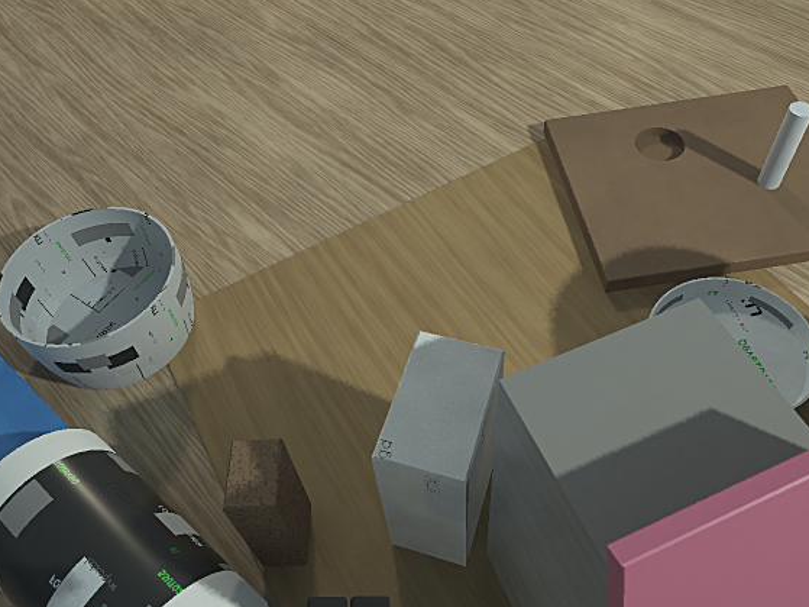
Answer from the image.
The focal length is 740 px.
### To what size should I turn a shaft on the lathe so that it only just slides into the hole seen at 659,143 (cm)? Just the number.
2.9

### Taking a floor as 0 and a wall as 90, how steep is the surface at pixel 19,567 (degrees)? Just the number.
37

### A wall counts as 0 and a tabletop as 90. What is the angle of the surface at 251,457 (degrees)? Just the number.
90

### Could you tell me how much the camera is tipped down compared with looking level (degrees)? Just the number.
54

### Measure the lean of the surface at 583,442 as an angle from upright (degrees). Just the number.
90

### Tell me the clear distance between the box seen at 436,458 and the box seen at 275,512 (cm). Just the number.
3.5

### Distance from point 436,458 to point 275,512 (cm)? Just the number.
6.3

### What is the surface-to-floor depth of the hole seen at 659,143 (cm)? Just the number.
0.6

